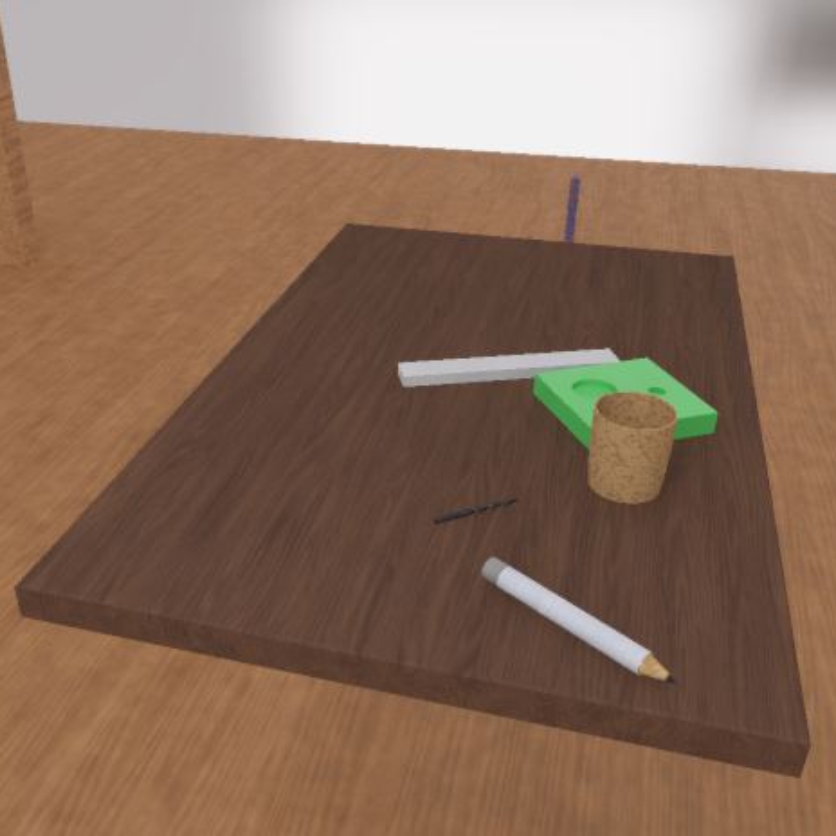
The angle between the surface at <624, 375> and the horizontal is 0 degrees.
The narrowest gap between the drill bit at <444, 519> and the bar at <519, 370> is 19.8 cm.
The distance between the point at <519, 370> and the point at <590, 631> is 36.6 cm.
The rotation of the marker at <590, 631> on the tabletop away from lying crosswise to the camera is 45 degrees.
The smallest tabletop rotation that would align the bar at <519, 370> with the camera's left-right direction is 12 degrees.
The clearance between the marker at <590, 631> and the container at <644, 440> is 13.0 cm.
